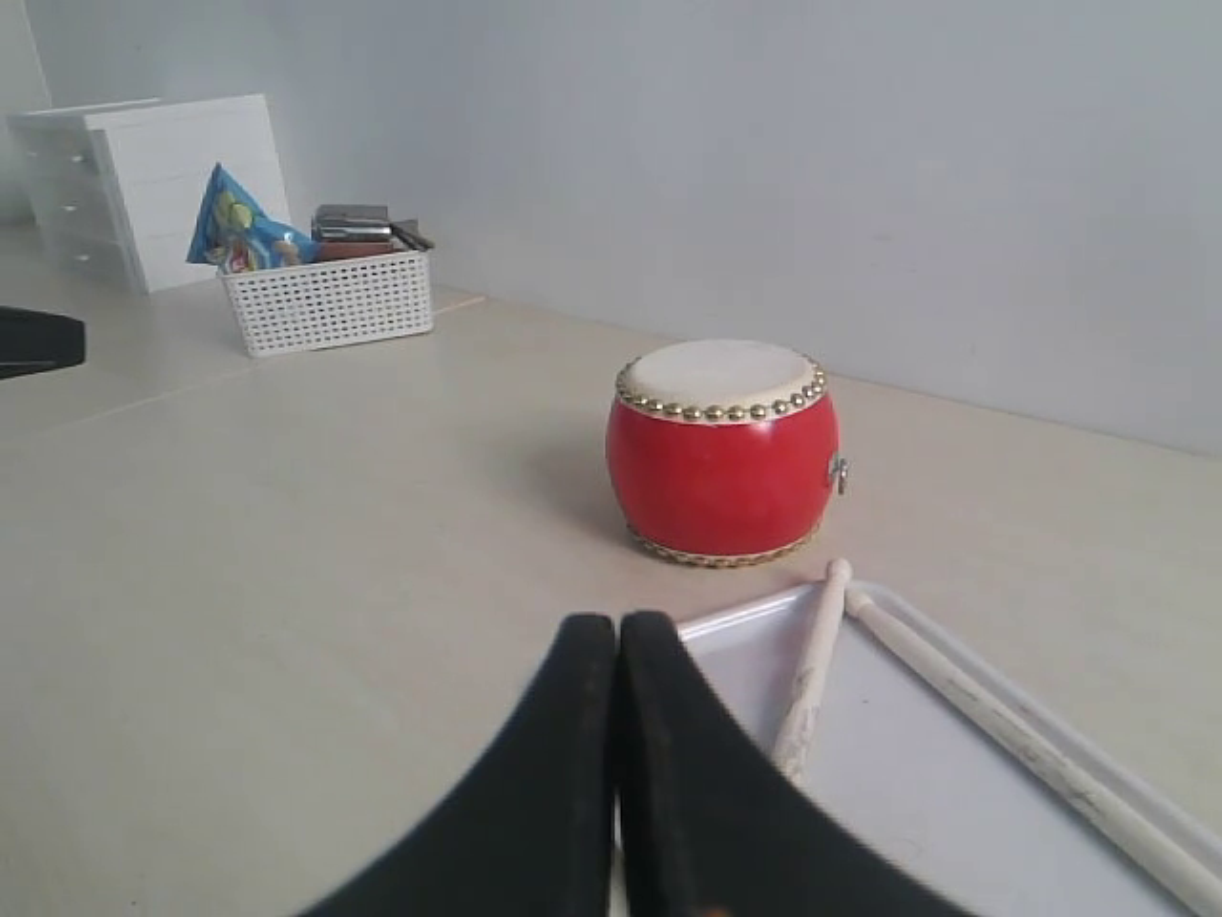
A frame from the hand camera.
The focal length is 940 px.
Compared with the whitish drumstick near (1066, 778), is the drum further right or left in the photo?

Left.

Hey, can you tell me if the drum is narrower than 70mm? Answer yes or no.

No.

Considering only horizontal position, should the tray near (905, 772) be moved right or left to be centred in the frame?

Left.

